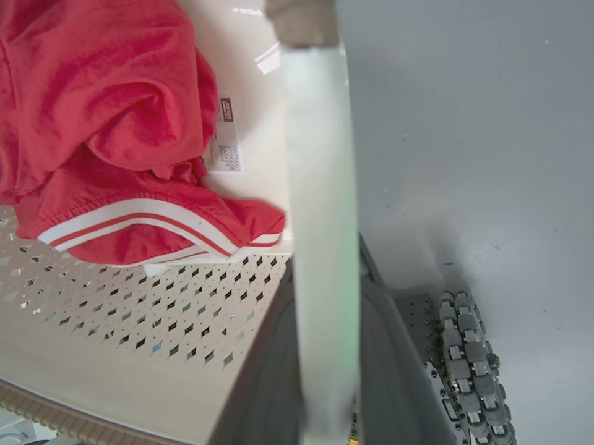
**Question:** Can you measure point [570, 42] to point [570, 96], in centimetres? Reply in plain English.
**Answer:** The actual distance between point [570, 42] and point [570, 96] is close to 6 centimetres.

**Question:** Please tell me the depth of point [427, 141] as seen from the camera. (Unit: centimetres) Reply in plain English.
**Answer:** In this image, the depth of point [427, 141] is roughly 38 centimetres.

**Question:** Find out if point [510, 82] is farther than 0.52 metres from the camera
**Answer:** no

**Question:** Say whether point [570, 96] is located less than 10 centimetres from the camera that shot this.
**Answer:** no

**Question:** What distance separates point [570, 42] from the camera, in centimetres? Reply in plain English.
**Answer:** The depth of point [570, 42] is 31 centimetres.

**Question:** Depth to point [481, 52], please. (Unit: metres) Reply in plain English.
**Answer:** In this image, the depth of point [481, 52] is roughly 0.33 metres.

